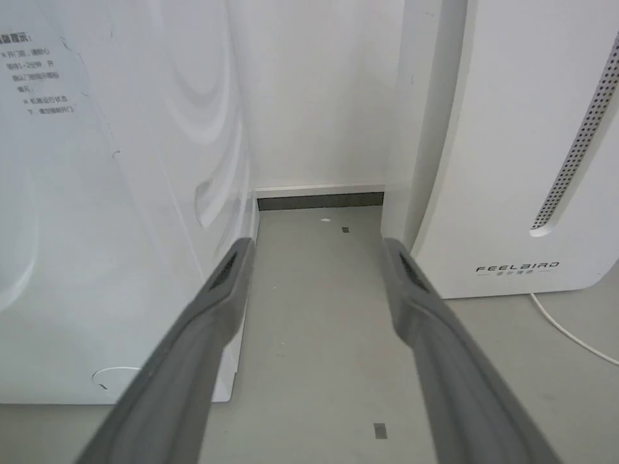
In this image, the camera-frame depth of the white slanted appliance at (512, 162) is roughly 39.8 cm.
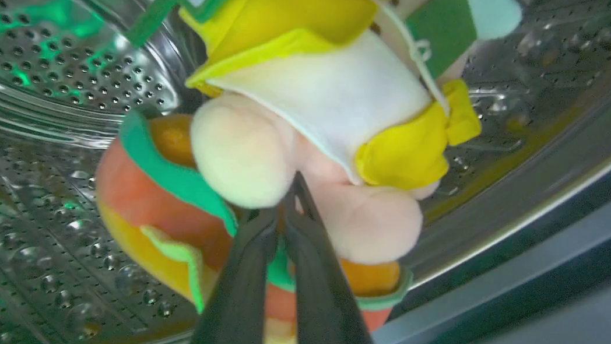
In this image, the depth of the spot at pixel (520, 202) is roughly 14.2 cm.
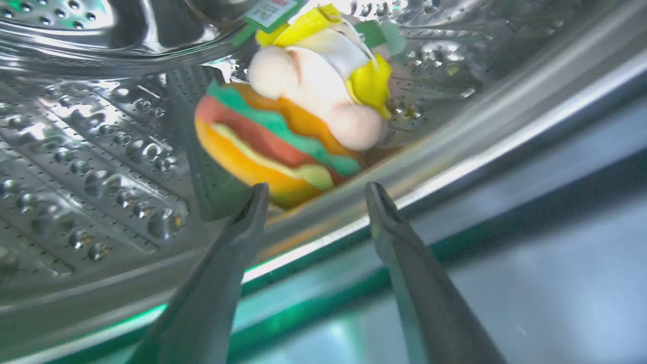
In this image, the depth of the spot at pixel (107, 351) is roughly 9.6 cm.
